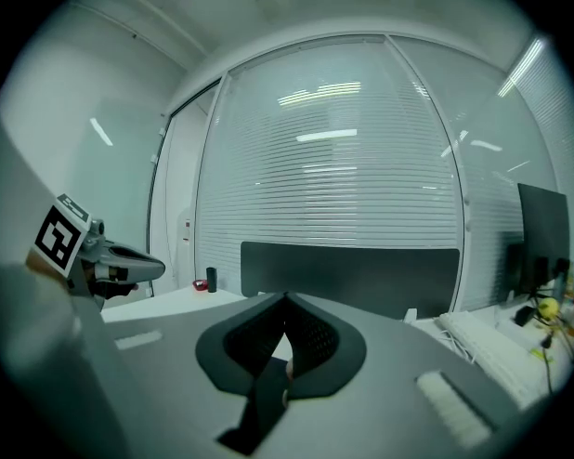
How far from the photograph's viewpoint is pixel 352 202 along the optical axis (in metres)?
0.441

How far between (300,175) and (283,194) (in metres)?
0.098

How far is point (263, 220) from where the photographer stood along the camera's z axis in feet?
1.835

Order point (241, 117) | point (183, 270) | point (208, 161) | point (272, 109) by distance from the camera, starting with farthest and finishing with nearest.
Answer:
point (183, 270)
point (208, 161)
point (241, 117)
point (272, 109)

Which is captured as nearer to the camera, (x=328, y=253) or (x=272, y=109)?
(x=328, y=253)

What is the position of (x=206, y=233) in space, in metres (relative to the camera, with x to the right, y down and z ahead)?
(-0.426, 0.024, 0.685)

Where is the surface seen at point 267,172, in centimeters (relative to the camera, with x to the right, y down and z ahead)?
(-7.9, -23.8, 55.5)

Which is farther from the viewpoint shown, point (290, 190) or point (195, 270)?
point (195, 270)

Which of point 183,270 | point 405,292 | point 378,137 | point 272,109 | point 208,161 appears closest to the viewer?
point 405,292

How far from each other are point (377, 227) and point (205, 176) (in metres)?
0.863

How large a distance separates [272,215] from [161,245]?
174.3cm

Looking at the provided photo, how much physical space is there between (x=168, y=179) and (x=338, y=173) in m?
2.021

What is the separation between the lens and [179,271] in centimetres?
157.8

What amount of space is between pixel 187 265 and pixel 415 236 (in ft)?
6.844

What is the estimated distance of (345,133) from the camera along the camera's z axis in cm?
44.3

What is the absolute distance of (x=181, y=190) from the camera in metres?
1.623

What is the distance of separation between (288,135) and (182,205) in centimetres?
183.7

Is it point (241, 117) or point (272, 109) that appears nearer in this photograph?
point (272, 109)

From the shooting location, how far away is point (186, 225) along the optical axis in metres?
1.578

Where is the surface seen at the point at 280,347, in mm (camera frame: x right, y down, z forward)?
(-18, 305, 304)

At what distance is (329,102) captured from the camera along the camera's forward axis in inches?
18.12

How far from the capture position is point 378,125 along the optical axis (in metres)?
0.397

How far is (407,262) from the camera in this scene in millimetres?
343
